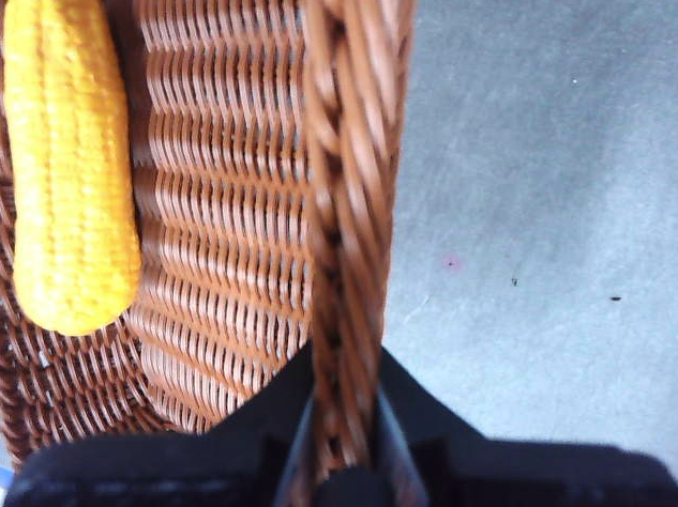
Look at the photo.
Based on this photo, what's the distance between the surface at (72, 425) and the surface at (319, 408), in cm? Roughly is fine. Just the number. 19
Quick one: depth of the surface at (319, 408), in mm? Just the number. 95
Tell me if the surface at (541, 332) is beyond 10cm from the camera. yes
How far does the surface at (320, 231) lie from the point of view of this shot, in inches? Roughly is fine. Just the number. 4
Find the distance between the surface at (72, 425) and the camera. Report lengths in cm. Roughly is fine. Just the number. 23
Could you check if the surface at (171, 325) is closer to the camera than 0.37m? yes
